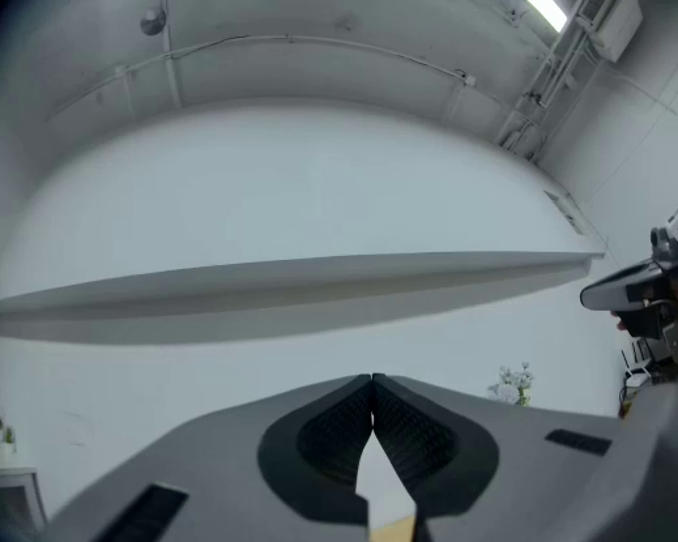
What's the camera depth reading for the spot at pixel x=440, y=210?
69.4 cm
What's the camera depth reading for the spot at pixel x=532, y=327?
63.4 cm
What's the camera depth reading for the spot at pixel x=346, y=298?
63.2 cm
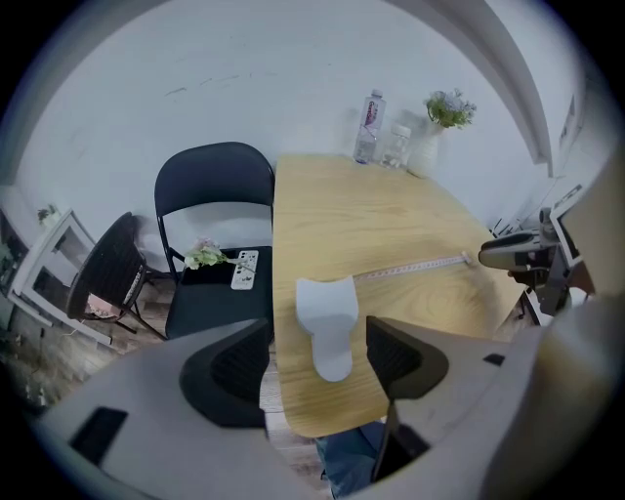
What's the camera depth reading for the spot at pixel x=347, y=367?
10.3 cm
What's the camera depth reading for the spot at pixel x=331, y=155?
45.7 cm
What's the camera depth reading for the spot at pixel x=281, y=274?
15.8 cm
